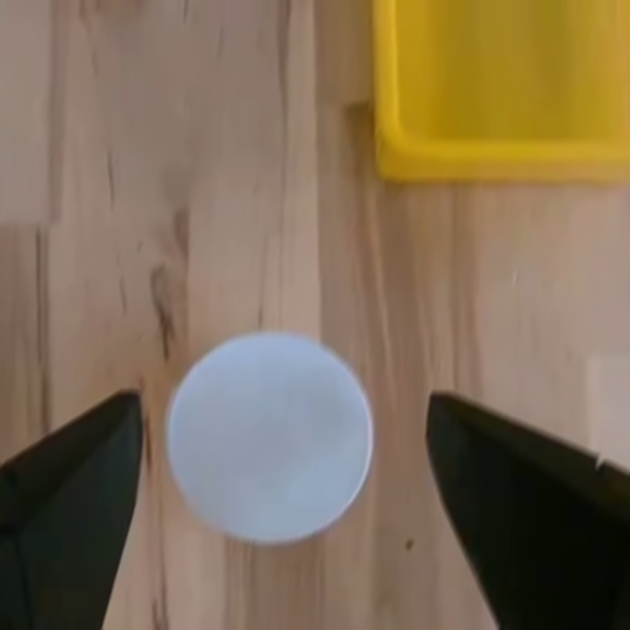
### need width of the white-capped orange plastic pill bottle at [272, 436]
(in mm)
43

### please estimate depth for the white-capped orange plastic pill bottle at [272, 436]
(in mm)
120

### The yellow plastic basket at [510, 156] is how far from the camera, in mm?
140

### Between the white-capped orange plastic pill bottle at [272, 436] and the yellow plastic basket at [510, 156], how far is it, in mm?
90

